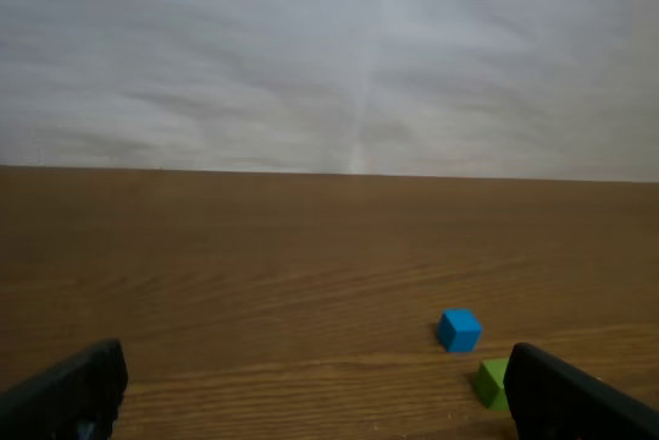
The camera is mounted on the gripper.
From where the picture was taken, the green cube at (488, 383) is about 12 inches away.
